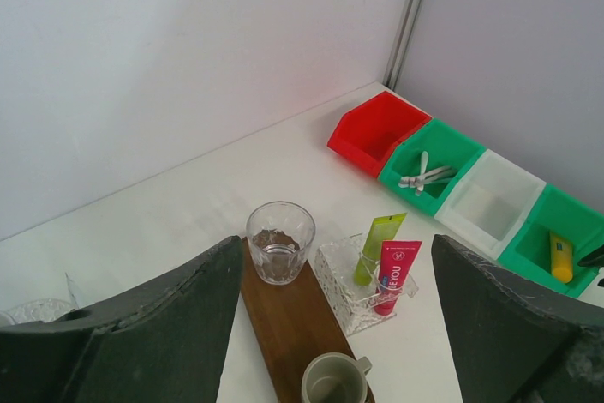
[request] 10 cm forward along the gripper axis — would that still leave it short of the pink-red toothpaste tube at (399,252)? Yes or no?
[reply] yes
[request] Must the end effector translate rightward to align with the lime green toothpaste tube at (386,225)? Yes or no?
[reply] yes
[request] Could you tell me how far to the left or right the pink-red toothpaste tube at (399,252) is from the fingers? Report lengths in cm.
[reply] right 6.9 cm
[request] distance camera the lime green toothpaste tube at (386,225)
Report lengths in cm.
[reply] 44.4 cm
